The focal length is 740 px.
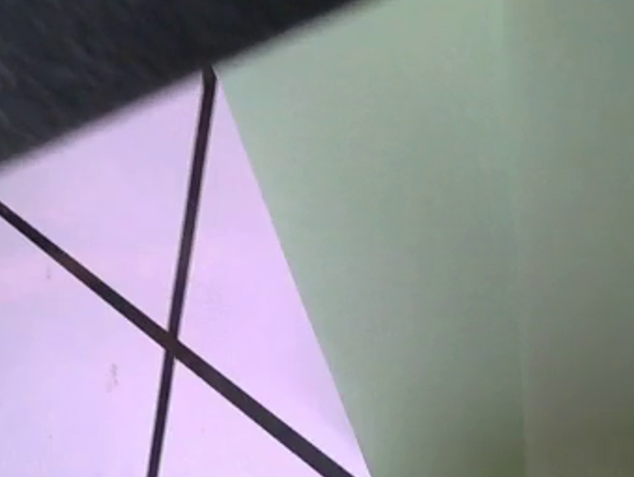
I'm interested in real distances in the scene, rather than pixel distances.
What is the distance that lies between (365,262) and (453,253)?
0.050ft

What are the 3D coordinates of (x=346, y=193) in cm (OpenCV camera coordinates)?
(0.4, -0.6, 10.9)

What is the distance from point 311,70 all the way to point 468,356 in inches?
1.88

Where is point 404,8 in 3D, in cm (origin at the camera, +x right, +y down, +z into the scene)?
(1.1, -2.9, 10.0)

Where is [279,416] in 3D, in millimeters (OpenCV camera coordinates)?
(-6, 30, 123)

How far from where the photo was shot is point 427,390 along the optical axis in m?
0.101

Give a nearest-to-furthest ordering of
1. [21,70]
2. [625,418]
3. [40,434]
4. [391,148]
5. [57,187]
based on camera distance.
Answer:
[21,70] → [625,418] → [391,148] → [57,187] → [40,434]

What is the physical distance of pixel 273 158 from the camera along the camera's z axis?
120 millimetres

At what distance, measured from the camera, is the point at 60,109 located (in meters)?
0.040

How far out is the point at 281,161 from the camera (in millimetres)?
119

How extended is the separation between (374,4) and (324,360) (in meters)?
0.052

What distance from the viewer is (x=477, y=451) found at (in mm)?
96

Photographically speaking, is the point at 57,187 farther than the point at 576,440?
Yes

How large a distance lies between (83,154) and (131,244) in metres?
0.026

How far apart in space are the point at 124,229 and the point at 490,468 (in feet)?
0.300

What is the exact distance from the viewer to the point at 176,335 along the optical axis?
14.3 cm

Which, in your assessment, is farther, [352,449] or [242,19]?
[352,449]

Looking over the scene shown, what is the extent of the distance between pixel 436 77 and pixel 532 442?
0.047 meters

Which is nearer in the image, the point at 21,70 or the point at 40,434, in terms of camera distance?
the point at 21,70

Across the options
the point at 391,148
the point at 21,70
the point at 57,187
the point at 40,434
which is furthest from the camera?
the point at 40,434

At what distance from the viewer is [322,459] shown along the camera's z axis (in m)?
0.116

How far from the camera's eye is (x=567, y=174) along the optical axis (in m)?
0.085

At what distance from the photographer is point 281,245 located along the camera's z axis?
0.120 m
